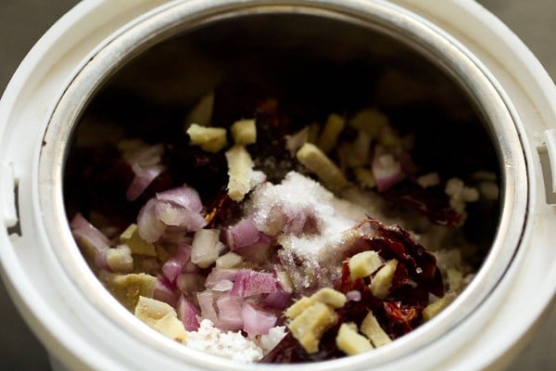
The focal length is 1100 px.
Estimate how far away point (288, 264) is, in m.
0.229
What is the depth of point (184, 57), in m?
0.254
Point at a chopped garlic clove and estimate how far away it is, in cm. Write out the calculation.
Location: (239, 172)
Endpoints: (238, 145), (238, 201)
Span in the image = 201 - 145 = 56 px
True span ≈ 1.2 cm
Distance = focal length · true span / span in the image = 1100 · 1.2 / 56 = 23.6 cm
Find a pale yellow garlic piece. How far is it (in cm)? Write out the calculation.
Location: (129, 287)
Endpoints: (101, 281), (153, 289)
Span in the image = √((153 - 101)² + (289 - 281)²) = 53 px
True span ≈ 1.1 cm
Distance = focal length · true span / span in the image = 1100 · 1.1 / 53 = 22.8 cm
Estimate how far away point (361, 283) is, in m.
0.218
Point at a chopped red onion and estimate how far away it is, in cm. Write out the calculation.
Location: (179, 216)
Endpoints: (156, 208), (206, 224)
Span in the image = √((206 - 156)² + (224 - 208)²) = 52 px
True span ≈ 1.1 cm
Distance = focal length · true span / span in the image = 1100 · 1.1 / 52 = 23.3 cm
